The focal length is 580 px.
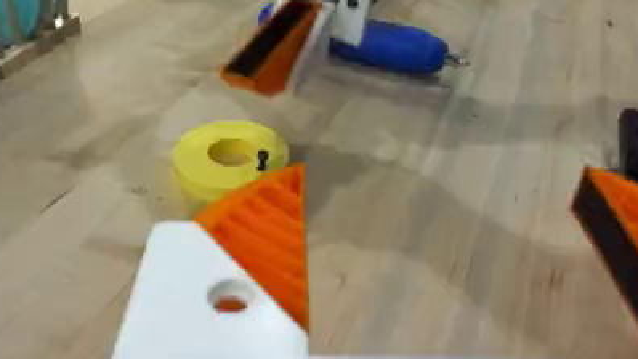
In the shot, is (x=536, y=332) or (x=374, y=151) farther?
(x=374, y=151)

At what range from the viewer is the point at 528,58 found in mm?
654

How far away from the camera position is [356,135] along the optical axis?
509 millimetres

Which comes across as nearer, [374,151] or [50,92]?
[374,151]

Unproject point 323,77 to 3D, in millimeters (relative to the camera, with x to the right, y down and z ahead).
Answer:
(4, -103, 588)

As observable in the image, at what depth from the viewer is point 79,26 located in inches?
24.78

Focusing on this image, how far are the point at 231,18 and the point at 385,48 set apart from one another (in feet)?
0.687

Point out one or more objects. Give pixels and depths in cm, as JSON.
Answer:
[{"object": "small dark screw", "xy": [262, 157], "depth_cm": 43.2}]

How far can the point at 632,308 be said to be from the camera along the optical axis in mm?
172

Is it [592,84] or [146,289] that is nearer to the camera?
[146,289]

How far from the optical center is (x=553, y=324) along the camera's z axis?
0.364m

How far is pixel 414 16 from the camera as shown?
28.51 inches

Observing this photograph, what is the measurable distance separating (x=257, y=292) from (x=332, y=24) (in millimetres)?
263

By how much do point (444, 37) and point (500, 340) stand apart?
16.65 inches

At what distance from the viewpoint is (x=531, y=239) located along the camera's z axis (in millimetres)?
422

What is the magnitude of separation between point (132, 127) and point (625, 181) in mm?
406

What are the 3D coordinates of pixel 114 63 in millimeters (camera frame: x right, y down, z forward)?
(-207, -118, 581)

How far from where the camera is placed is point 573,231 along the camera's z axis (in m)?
0.432
